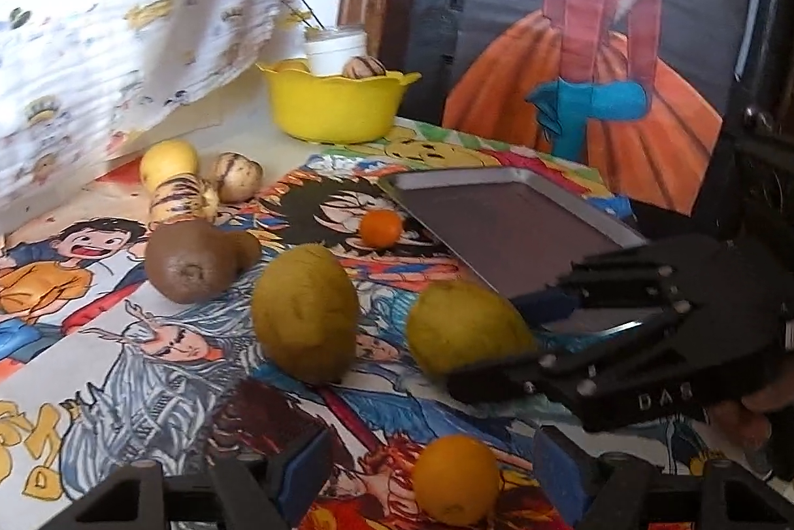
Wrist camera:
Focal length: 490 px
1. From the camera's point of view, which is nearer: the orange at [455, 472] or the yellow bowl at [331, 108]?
the orange
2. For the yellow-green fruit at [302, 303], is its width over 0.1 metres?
no
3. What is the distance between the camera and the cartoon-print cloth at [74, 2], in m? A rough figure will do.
around 0.22 metres
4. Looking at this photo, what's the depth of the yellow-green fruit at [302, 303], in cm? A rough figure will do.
around 21 centimetres
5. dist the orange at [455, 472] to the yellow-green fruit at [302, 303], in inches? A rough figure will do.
around 4 inches
